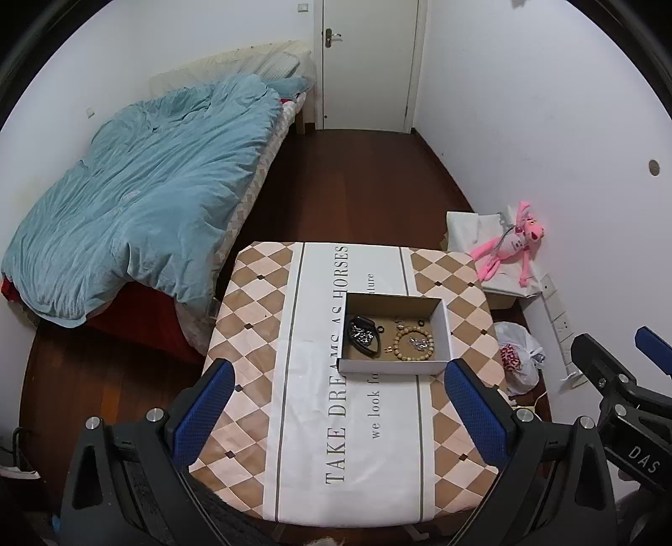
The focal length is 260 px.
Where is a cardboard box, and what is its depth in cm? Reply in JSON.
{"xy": [381, 308], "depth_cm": 46.4}
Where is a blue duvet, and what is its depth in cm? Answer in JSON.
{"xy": [143, 211], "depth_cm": 42.3}
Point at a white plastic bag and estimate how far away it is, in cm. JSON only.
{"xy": [514, 340], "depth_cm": 76.9}
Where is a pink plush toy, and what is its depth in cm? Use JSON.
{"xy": [526, 234], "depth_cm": 77.9}
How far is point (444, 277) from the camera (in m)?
0.549
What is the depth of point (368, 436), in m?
0.358
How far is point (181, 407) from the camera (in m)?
0.070
